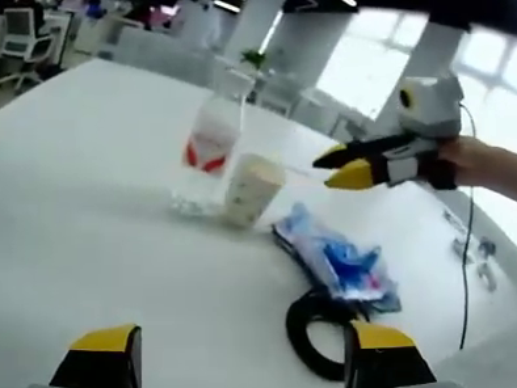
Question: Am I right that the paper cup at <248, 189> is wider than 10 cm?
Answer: No

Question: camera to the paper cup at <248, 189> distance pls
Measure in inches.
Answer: Estimated at 13.1 in.

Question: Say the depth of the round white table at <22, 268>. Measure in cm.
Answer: Close to 18.5 cm.

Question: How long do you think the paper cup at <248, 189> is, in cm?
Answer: That's around 10.0 cm.

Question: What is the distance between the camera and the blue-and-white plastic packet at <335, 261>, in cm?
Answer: Maybe 30.7 cm.

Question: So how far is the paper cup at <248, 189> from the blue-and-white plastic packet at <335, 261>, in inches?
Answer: My estimate is 5.3 in.

